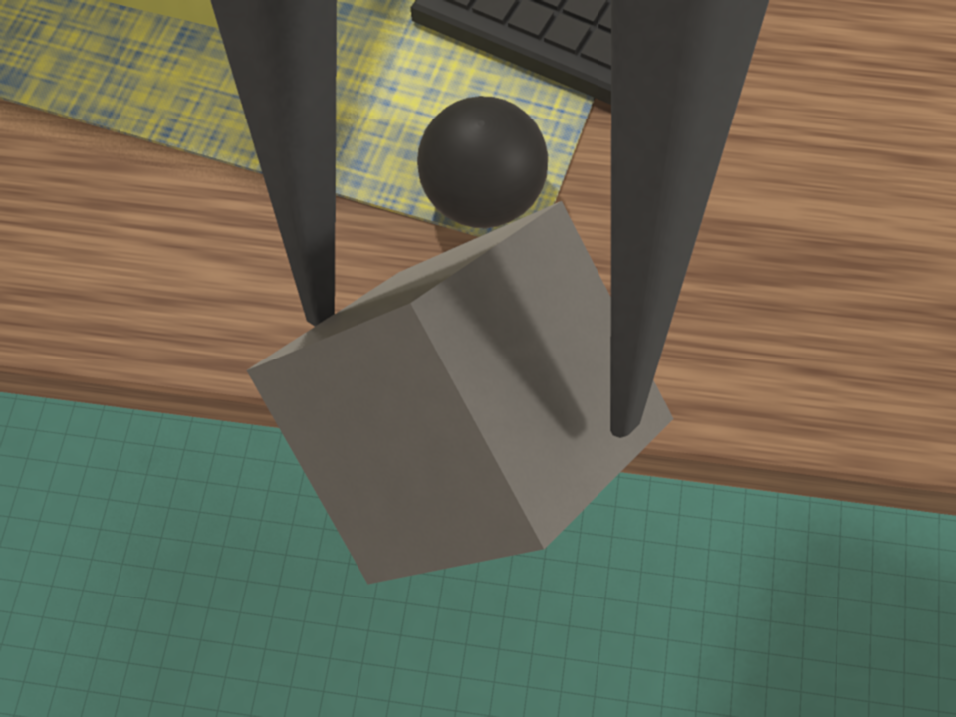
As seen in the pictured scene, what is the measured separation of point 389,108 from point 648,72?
44.9 centimetres

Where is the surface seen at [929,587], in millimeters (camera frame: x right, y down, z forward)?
(432, 219, 1311)

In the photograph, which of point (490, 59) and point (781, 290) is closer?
point (781, 290)

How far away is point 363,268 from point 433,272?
1.127 feet

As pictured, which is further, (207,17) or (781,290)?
(207,17)

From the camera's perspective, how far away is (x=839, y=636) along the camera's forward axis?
1292 millimetres

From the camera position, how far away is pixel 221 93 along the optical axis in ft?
2.128

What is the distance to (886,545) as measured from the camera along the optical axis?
133.0cm

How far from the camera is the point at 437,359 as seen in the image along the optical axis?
23.9cm

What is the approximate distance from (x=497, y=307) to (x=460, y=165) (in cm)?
32.3

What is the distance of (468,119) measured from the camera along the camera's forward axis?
570 millimetres

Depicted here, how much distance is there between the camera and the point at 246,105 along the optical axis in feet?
0.858

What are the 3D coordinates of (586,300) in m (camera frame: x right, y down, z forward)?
(0.021, -0.011, 0.270)

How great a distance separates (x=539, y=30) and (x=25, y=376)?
0.280 metres

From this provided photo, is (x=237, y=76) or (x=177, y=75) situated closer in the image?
(x=237, y=76)

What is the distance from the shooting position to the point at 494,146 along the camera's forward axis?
1.856 ft

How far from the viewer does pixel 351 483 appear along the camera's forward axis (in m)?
0.268

